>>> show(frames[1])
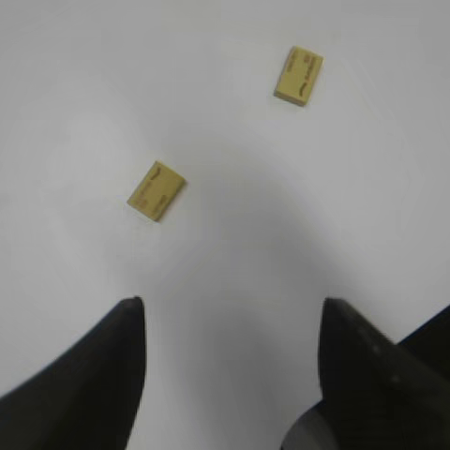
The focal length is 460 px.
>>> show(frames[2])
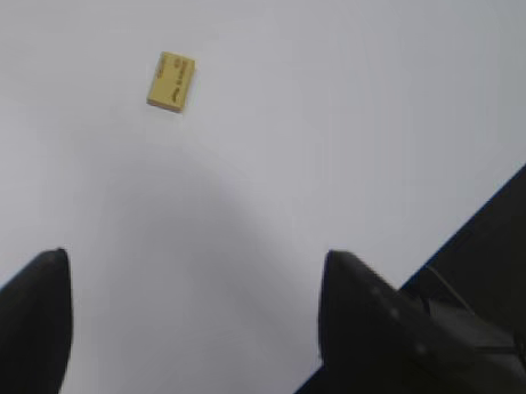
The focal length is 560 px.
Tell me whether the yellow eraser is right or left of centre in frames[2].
left

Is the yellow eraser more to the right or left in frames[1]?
right

